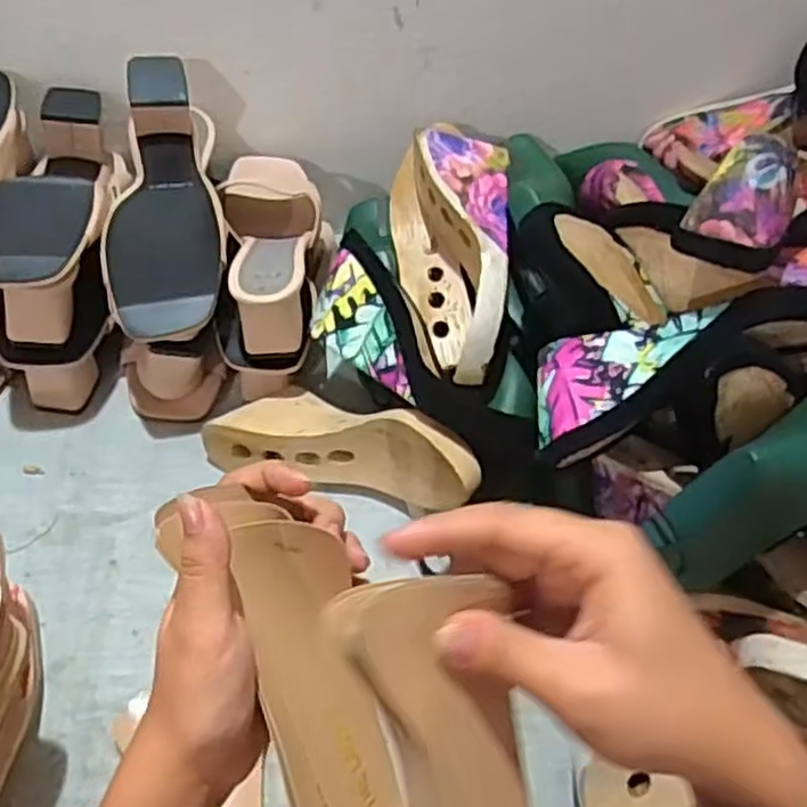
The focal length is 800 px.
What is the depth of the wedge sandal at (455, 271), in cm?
67.4
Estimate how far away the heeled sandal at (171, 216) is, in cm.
65.4
